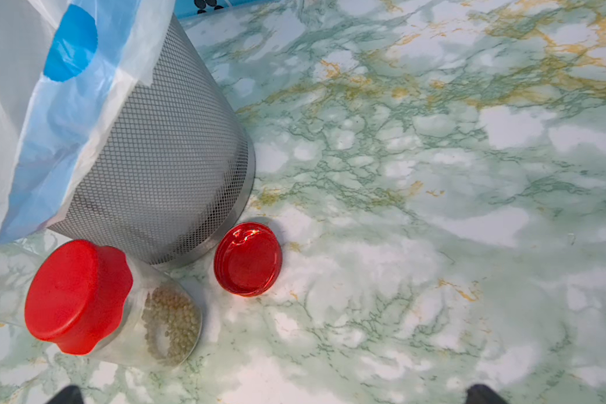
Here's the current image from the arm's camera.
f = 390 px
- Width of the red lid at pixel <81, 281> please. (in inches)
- ~2.7 in
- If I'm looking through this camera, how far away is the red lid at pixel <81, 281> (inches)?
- ~10.1 in
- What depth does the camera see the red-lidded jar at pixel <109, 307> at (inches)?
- ~10.2 in
